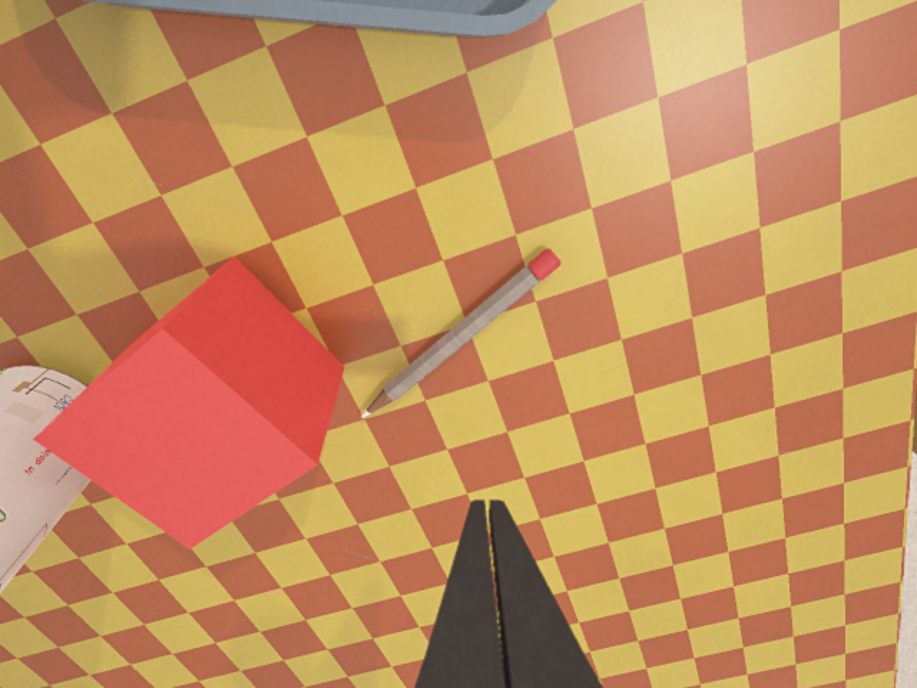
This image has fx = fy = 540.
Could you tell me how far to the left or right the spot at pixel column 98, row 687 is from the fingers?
Left by 20.9 cm.
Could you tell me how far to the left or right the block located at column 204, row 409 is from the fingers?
Left by 7.7 cm.
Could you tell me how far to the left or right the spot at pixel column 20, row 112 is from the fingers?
Left by 14.3 cm.
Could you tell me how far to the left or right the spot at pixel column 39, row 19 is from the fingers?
Left by 12.8 cm.
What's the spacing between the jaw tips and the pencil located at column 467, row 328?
About 9.3 cm.
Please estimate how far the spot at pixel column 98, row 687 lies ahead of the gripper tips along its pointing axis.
About 9.2 cm.
